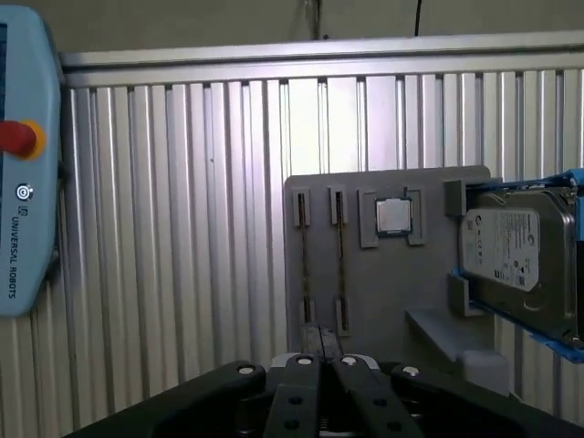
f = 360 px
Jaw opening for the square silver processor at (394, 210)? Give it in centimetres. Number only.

3.3

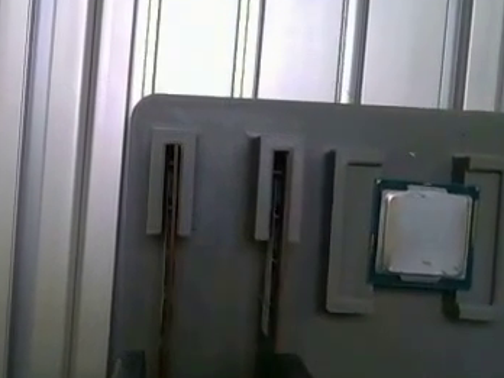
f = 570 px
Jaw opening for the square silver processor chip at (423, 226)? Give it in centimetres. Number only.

3.2

